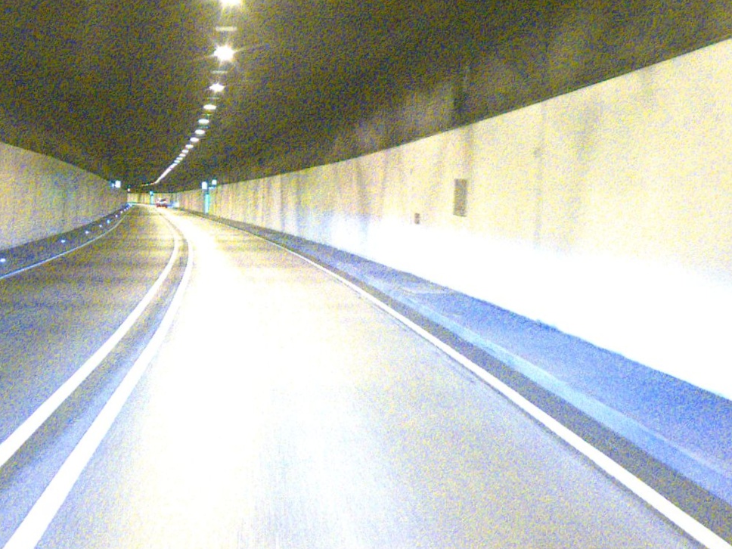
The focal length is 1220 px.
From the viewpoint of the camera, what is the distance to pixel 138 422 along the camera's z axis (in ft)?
27.8

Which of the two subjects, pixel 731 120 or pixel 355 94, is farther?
pixel 355 94

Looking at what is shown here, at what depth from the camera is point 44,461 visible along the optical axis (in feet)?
23.1

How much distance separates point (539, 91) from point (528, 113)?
0.53m

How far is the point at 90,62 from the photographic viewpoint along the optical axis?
31311mm

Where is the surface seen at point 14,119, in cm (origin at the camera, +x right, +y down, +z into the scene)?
(-957, -403, 3271)

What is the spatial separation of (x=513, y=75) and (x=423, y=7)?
506 centimetres

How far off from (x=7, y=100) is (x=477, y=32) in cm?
1619

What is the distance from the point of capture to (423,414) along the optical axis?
902 cm

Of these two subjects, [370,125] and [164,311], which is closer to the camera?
[164,311]

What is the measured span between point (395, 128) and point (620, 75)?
16.1 meters

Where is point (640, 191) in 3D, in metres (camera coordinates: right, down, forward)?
(2.55, -0.74, 11.46)

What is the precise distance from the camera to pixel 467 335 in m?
14.1

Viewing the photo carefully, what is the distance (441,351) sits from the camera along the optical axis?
42.5 ft

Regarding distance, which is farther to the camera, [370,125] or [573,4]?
[370,125]

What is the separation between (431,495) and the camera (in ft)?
21.5

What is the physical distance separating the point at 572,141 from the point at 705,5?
13.2 feet

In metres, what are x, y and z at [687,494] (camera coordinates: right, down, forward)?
(1.73, 1.12, 6.75)

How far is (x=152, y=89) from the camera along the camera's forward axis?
3819cm

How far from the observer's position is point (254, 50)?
26722 millimetres

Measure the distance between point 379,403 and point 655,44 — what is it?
14.1 feet

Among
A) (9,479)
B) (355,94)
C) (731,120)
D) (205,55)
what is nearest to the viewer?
(9,479)

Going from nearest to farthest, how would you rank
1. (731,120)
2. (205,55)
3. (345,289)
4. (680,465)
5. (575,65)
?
1. (680,465)
2. (731,120)
3. (575,65)
4. (345,289)
5. (205,55)
